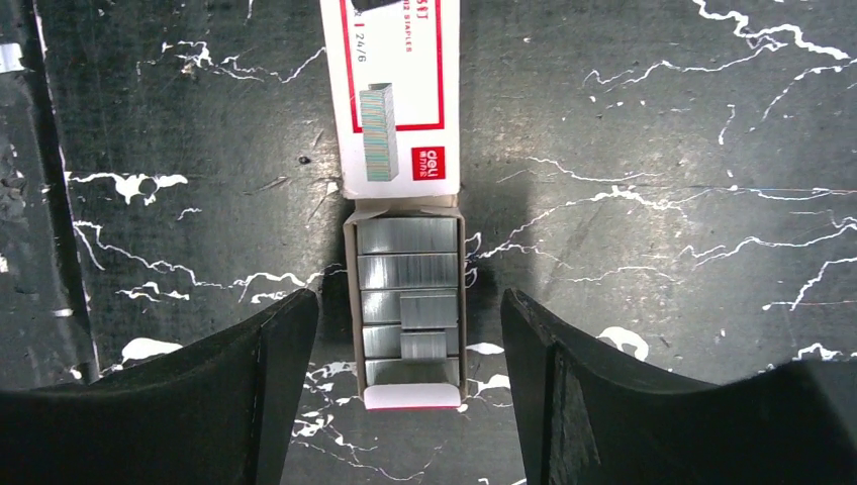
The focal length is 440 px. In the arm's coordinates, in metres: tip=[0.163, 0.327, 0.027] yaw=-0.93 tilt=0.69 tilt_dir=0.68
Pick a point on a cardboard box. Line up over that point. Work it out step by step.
Cardboard box: pixel (388, 396)
Spot straight below the gripper: (406, 298)
Offset right in the picture ≈ -0.006 m
Offset up in the picture ≈ -0.034 m
Picture right, in the arm's axes = (cos(yaw), sin(yaw)) = (cos(-0.93), sin(-0.93)) = (0.598, -0.802)
Picture up, in the arm's axes = (-sin(yaw), cos(yaw)) = (0.802, 0.598)
Move = offset right * picture right + offset up * picture up = -0.006 * (0.598, -0.802) + (-0.034) * (0.802, 0.598) = (-0.031, -0.016) m
Goal = tip + move = (0.163, 0.327) + (-0.031, -0.016) = (0.132, 0.311) m
Distance to move = sqrt((-0.031)^2 + (-0.016)^2) = 0.035 m
Lined up before the move (within 0.02 m)? 0.035 >= 0.02, so no
